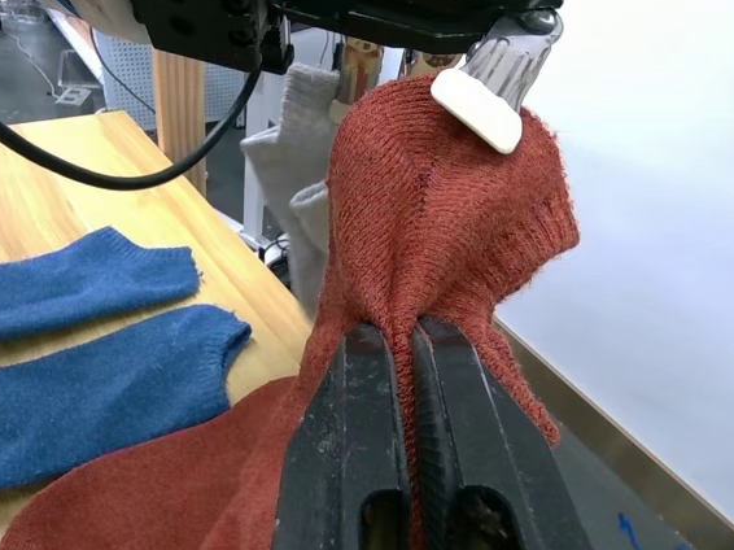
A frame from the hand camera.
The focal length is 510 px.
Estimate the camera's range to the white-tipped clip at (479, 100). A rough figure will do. About 11 cm.
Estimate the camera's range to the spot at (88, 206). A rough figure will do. About 42 cm.
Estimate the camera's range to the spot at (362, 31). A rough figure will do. About 13 cm.
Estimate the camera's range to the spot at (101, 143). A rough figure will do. About 51 cm.
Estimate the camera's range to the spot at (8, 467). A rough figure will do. About 23 cm.
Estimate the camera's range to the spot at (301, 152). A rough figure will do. About 20 cm.
